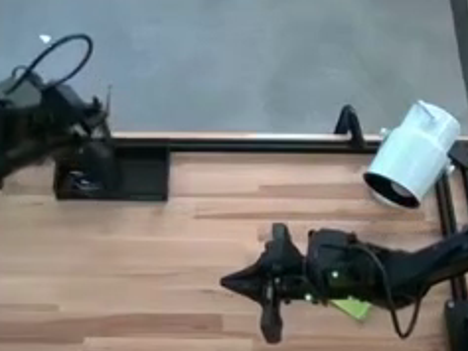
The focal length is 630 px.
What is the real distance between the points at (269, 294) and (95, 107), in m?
0.394
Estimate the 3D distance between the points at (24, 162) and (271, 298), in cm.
39.7
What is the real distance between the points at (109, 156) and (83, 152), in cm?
3.7
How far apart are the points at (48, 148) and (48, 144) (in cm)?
0.6
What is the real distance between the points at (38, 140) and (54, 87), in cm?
7.7
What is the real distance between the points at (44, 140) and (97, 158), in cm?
7.8
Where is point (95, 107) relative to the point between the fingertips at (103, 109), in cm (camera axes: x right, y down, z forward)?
-1.0, 0.0, -1.4
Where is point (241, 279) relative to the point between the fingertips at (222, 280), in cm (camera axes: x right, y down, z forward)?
3.0, -0.4, -1.0
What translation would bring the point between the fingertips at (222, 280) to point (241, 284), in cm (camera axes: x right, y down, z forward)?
2.8, 0.4, -2.9
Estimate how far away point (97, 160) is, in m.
0.901
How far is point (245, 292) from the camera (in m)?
0.952
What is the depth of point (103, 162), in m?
0.904
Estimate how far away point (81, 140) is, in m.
0.931
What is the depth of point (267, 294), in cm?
91.7
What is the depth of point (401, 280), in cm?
82.7
